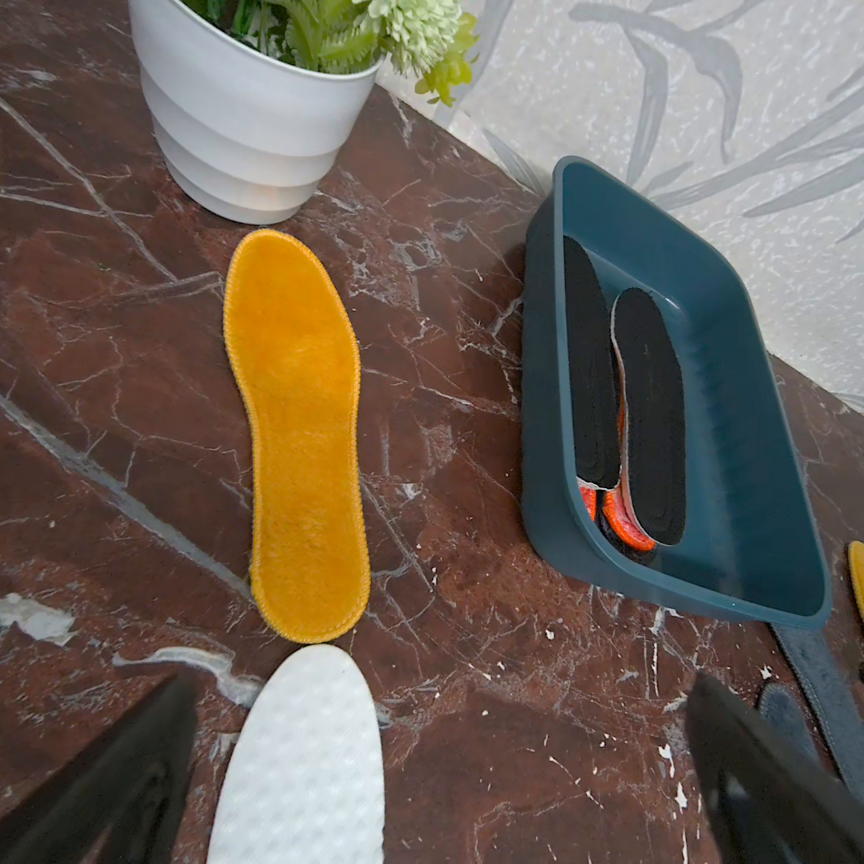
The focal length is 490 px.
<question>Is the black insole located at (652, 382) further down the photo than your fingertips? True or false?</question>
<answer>False.</answer>
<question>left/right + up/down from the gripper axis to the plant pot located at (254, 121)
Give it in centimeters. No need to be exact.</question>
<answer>You'd move 10 centimeters left and 11 centimeters up.</answer>
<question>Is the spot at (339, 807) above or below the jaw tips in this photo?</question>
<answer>The spot at (339, 807) appears below the jaw tips in the photo.</answer>
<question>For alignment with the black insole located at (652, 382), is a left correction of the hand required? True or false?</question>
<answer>false</answer>
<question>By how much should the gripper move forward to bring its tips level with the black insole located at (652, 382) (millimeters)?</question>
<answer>The black insole located at (652, 382): 323 millimeters.</answer>
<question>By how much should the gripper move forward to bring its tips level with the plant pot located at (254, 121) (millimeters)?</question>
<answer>Still 220 millimeters.</answer>
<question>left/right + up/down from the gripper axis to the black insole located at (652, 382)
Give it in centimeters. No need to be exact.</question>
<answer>Move 18 centimeters right and 7 centimeters down.</answer>
